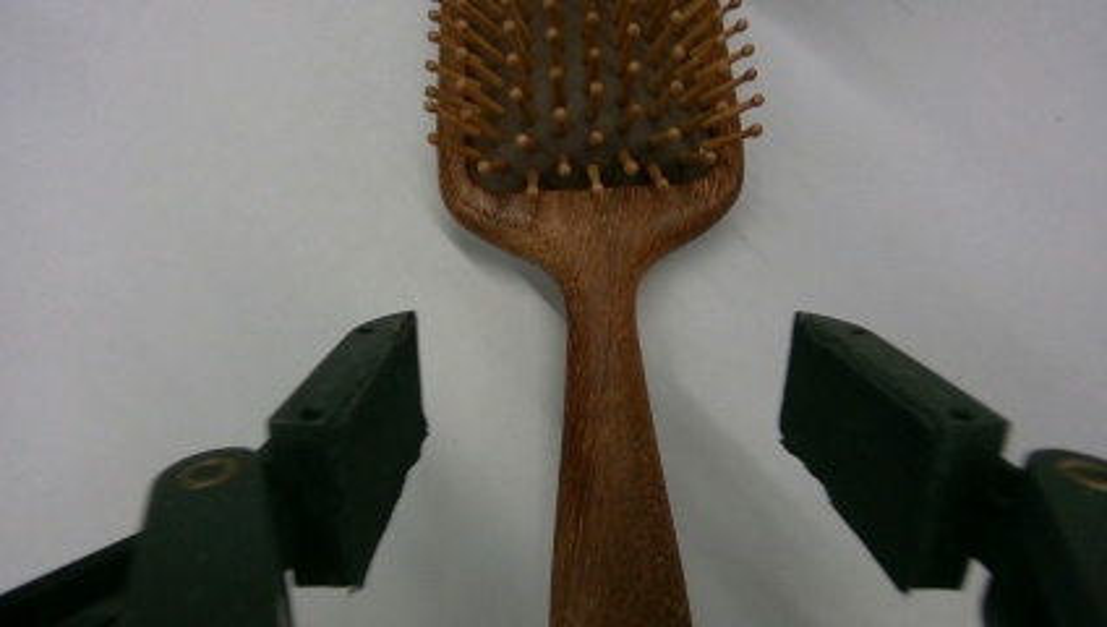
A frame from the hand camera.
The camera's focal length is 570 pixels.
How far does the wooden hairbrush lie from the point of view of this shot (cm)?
14.7 cm
